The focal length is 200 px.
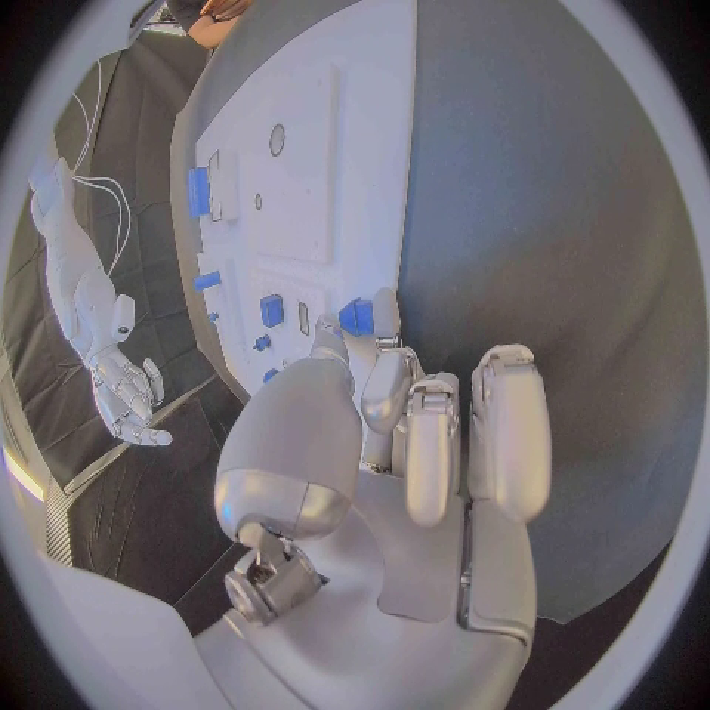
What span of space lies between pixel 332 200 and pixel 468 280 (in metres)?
0.096

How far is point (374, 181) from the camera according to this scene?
103 millimetres

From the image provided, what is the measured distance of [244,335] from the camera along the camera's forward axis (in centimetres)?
26.5

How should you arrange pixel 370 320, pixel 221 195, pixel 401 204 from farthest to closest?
pixel 221 195
pixel 370 320
pixel 401 204

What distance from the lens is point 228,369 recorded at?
1.272 ft

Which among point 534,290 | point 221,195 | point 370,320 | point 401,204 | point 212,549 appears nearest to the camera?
point 534,290

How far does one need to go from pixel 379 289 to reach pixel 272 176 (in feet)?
0.405

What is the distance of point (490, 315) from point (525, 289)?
0.024 metres

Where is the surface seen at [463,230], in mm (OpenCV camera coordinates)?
(56, -54, 91)

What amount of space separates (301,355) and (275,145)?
0.517 ft

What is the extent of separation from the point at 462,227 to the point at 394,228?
40 mm

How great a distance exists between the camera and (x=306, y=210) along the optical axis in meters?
0.130

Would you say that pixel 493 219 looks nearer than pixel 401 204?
Yes

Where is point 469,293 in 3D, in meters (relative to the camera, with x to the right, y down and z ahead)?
(0.063, -0.028, 0.102)

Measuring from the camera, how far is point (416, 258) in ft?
0.371

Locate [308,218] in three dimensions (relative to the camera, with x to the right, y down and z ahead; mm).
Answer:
(-37, -81, 131)

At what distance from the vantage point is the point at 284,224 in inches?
5.71

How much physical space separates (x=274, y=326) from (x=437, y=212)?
0.153 metres

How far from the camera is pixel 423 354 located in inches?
5.19

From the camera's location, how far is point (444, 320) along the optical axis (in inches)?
4.57

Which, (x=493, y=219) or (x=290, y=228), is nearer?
(x=493, y=219)

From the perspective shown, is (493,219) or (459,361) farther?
(459,361)

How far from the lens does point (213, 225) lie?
236 millimetres
